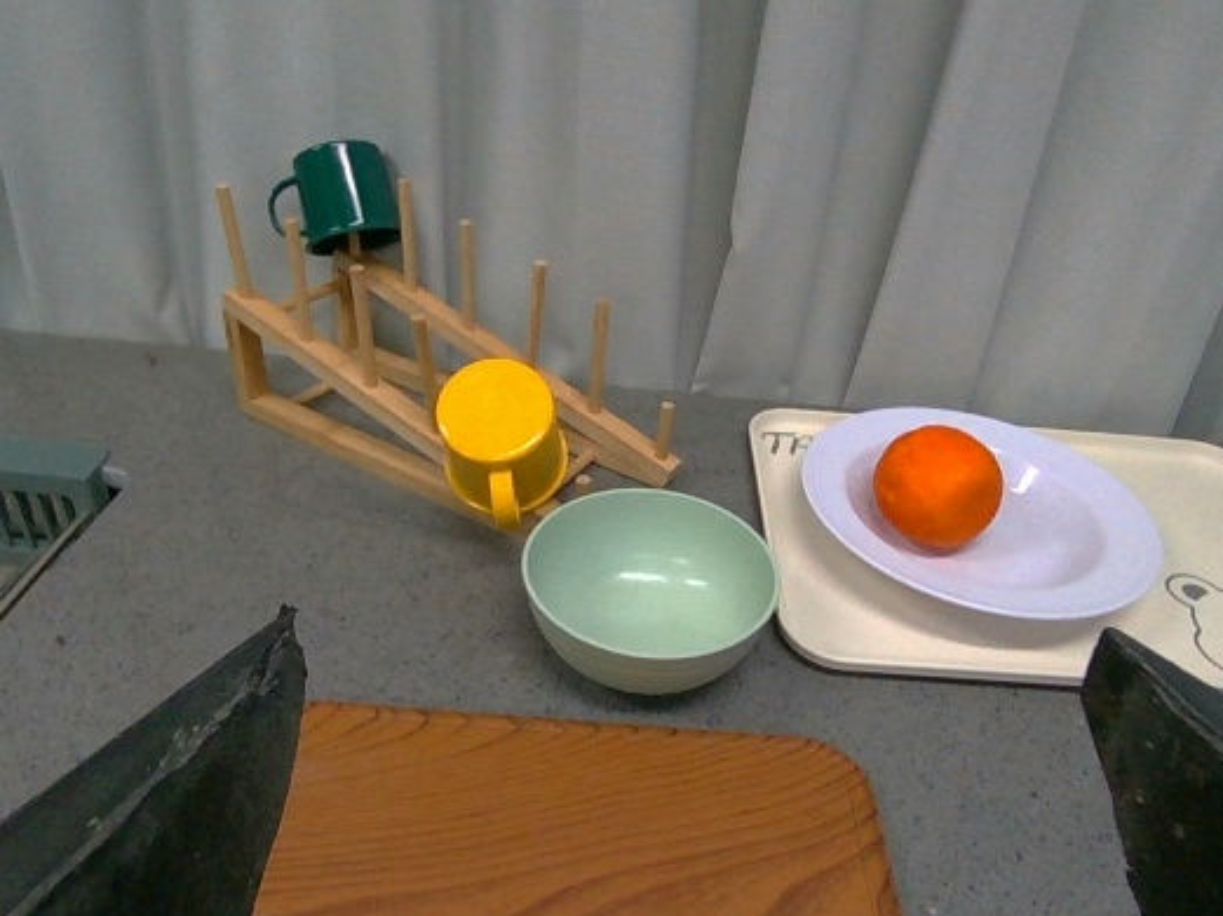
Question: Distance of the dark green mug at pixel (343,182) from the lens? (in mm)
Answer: 690

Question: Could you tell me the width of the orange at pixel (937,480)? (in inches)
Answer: 3.0

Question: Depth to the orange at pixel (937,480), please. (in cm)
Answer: 56.8

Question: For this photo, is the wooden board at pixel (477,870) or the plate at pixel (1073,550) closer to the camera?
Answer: wooden board

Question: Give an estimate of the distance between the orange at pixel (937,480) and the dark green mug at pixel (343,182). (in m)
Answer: 0.468

